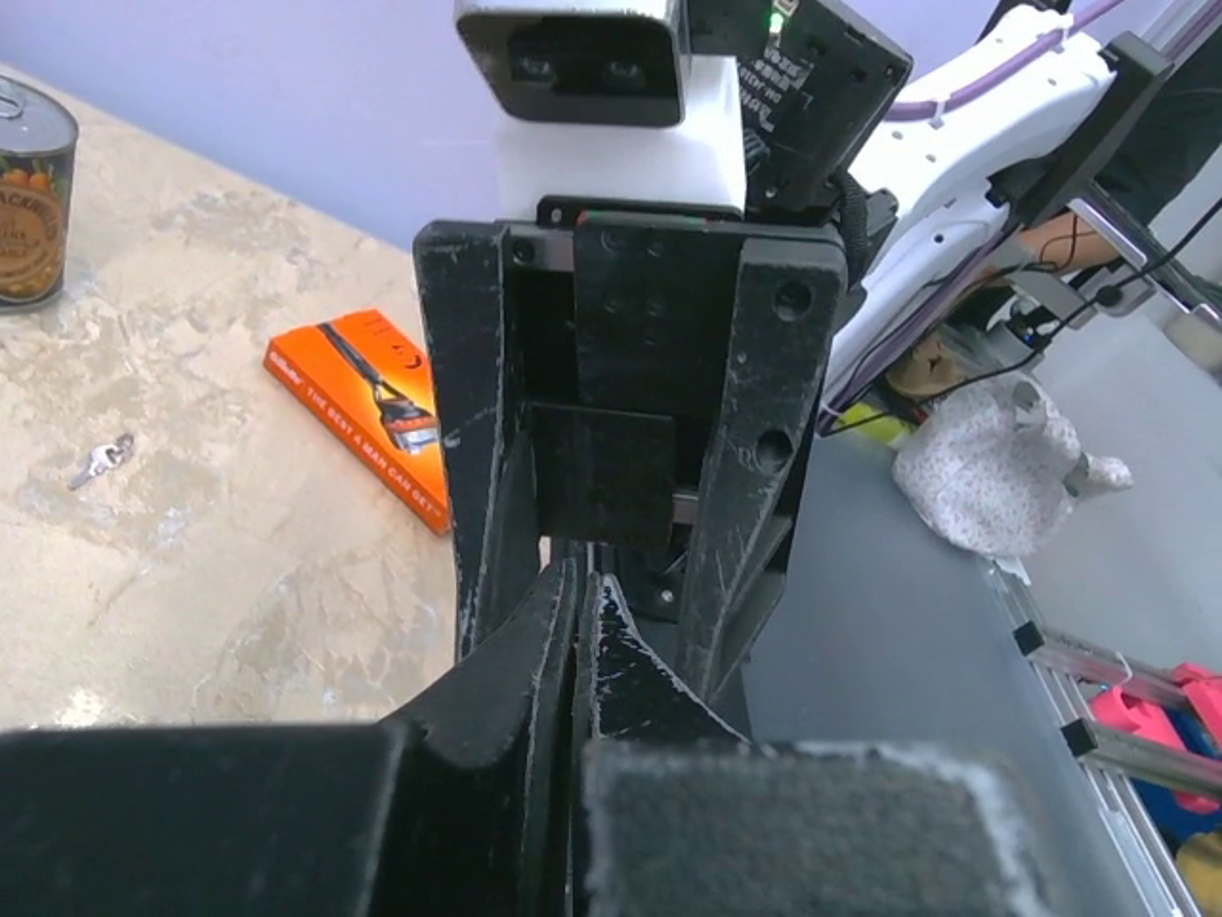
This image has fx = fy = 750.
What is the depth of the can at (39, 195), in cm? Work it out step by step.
Real size: about 11.7 cm
Opposite edges: (39, 92), (39, 306)
Size in pixels = 306 - 92 = 214 px
Depth = focal length * real size / size in pixels = 750 * 11.7 / 214 = 41.0 cm
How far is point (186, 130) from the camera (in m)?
0.65
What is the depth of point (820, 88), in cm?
20.7
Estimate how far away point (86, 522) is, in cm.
37.4
